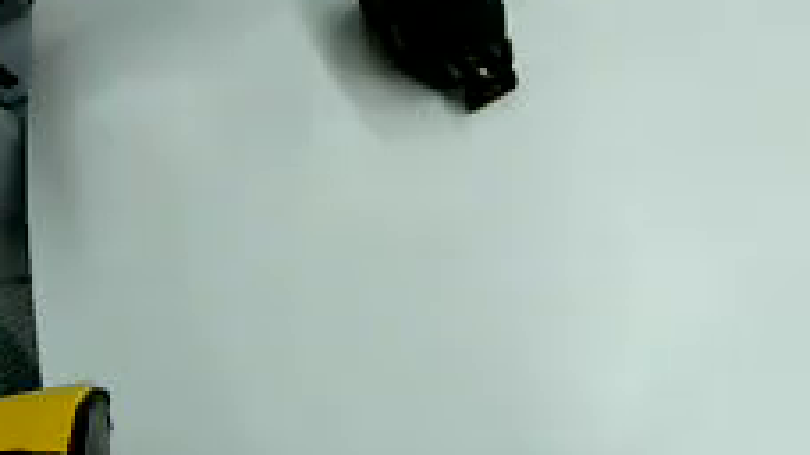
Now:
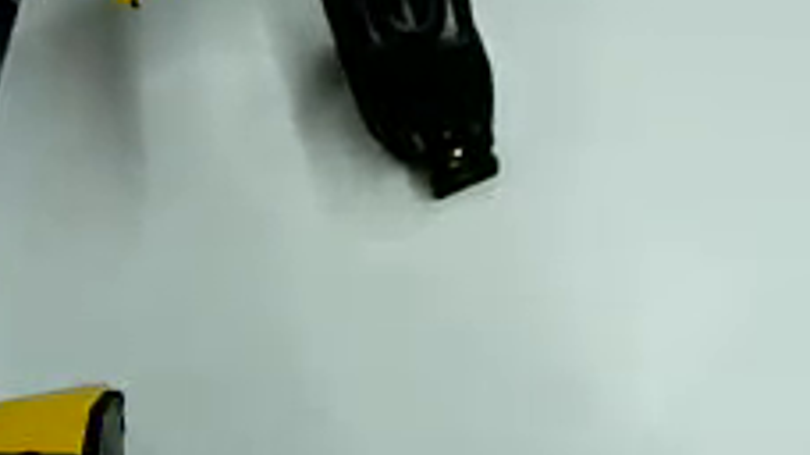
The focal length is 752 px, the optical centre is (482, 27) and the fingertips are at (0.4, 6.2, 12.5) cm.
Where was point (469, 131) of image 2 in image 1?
[490, 53]
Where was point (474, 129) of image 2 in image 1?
[494, 51]
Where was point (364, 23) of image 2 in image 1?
out of view
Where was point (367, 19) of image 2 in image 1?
out of view
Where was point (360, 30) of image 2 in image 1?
out of view
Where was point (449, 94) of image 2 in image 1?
[470, 28]
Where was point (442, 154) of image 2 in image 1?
[471, 74]
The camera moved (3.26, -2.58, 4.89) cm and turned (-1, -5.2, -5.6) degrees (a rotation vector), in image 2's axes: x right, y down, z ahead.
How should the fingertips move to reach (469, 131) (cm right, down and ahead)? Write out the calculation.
Same point in image 1: (490, 53)
Lens distortion: small
Without the rotation = (490, 53) rotated by (1, 5.2, 5.6) degrees = (556, 44)
Shift in x = 556 − 469 = 87 px
Pixels from centre = 556 − 482 = 74 px
Depth = (focal length × move right − pixels from centre × move ahead) / shift = (752 × 3.26 − 74 × 4.89) / 87 = (2451.52 − 361.86) / 87 = 2089.66 / 87 = 24.0 cm
Right of the camera = (x − centre x) × depth / focal length = (469 − 482) × 24.0 / 752 = -0.4 cm
Down from the camera = (y − centre y) × depth / focal length = (131 − 27) × 24.0 / 752 = 3.3 cm
From the fingertips = (right, down, depth) − fingertips = (-0.4, 3.3, 24.0) − (0.4, 6.2, 12.5) = (-0.8, -2.9, 11.5) cm
Between the fingers? no
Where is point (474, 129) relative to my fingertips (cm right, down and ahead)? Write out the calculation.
Same point in image 1: (494, 51)
Lens distortion: small
Without the rotation = (494, 51) rotated by (1, 5.2, 5.6) degrees = (561, 42)
Shift in x = 561 − 474 = 87 px
Pixels from centre = 561 − 482 = 79 px
Depth = (focal length × move right − pixels from centre × move ahead) / shift = (752 × 3.26 − 79 × 4.89) / 87 = (2451.52 − 386.31) / 87 = 2065.21 / 87 = 23.7 cm
Right of the camera = (x − centre x) × depth / focal length = (474 − 482) × 23.7 / 752 = -0.3 cm
Down from the camera = (y − centre y) × depth / focal length = (129 − 27) × 23.7 / 752 = 3.2 cm
From the fingertips = (right, down, depth) − fingertips = (-0.3, 3.2, 23.7) − (0.4, 6.2, 12.5) = (-0.7, -3.0, 11.2) cm
Between the fingers? no
